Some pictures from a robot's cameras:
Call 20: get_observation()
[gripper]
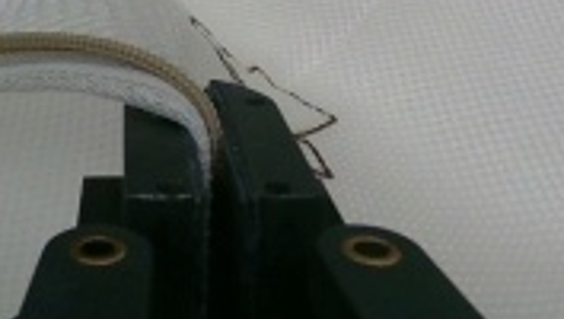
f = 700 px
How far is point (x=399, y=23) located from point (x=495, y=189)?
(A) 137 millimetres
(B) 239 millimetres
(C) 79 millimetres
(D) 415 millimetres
C
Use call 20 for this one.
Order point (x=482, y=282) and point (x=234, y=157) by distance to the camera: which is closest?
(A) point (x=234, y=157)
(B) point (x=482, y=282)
A
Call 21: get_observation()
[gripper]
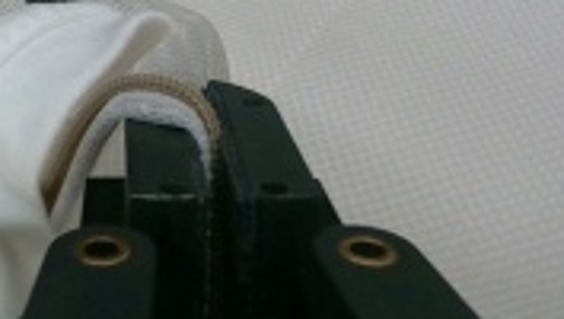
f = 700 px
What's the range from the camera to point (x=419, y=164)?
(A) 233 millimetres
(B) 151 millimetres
A
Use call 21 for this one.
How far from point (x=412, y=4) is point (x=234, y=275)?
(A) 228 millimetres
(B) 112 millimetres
A
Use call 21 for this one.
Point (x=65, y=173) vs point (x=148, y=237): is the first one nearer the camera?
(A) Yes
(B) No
B
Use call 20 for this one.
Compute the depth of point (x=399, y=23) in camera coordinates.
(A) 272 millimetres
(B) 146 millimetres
A
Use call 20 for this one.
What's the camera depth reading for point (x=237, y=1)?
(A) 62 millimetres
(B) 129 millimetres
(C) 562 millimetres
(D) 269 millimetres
D
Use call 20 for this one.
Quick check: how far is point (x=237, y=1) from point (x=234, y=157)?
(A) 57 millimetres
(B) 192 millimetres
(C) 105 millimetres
B
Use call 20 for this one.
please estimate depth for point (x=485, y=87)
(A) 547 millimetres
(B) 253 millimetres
B
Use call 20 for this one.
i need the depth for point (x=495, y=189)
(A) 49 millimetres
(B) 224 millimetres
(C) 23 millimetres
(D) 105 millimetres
B
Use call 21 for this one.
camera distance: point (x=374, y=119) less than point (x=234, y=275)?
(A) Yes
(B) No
B
